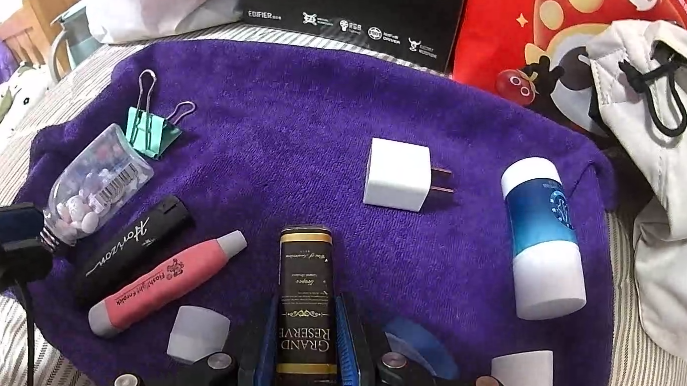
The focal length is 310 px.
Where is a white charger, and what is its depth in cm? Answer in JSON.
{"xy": [399, 169], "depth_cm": 13.1}
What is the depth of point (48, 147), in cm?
14.5
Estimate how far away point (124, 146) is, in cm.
14.4
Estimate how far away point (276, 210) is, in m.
0.15
